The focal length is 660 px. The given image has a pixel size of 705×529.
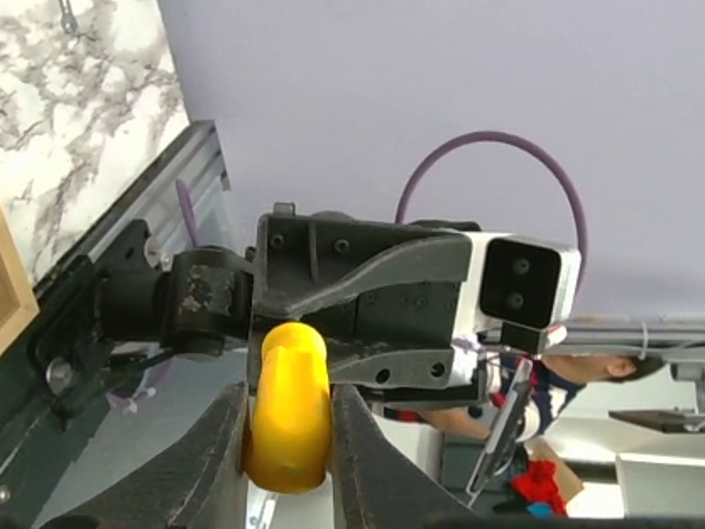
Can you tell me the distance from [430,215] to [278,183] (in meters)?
0.19

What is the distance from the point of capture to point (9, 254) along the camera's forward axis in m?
0.44

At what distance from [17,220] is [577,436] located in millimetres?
3110

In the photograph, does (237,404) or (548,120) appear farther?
(548,120)

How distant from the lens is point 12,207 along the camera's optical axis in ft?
1.54

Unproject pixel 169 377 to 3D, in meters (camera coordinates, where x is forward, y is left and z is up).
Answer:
(0.688, 0.194, -0.120)

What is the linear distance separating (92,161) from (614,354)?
656 mm

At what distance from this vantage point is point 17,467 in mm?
458

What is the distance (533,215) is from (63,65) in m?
0.53

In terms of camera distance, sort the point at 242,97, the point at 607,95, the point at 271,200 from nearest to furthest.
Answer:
the point at 607,95
the point at 242,97
the point at 271,200

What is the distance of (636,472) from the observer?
308.0cm

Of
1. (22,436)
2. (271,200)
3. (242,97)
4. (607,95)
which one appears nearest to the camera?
(22,436)

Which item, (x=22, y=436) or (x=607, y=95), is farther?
(x=607, y=95)

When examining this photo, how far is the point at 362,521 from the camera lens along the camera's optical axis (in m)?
0.07

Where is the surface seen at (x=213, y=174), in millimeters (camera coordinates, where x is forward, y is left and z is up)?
(809, 169, 108)

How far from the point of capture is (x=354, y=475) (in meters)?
0.09

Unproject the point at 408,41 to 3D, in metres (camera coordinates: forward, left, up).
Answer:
(0.708, -0.057, 0.231)

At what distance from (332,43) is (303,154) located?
0.14m

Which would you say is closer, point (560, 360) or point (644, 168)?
point (644, 168)

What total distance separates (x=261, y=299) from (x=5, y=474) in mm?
327

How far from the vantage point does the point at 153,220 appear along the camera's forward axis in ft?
2.19

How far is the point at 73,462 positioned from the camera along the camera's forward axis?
1.716 ft

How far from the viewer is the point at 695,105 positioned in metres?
0.70
